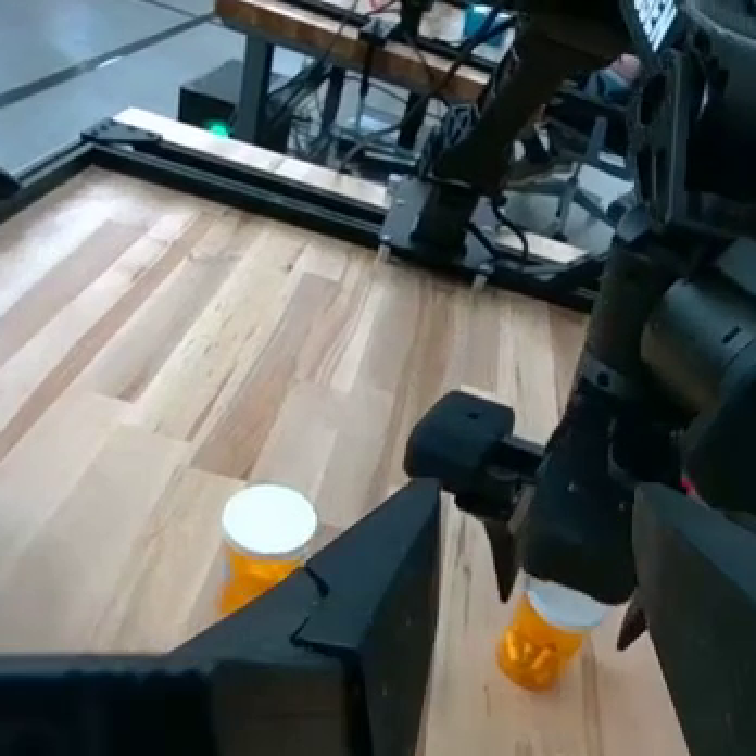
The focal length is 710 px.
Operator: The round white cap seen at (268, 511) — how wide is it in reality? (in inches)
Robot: 1.7
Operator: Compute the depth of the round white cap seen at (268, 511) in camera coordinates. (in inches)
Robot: 13.8
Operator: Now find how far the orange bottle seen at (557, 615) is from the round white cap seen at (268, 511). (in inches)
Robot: 6.1
